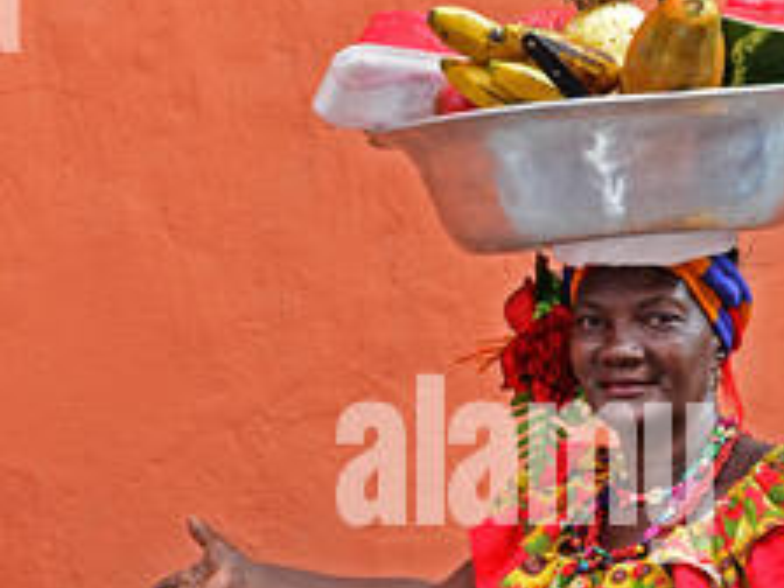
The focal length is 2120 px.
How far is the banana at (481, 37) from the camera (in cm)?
270.5
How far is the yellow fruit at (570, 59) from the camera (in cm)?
265.0
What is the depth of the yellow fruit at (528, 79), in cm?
265.8
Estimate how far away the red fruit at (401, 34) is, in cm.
283.6
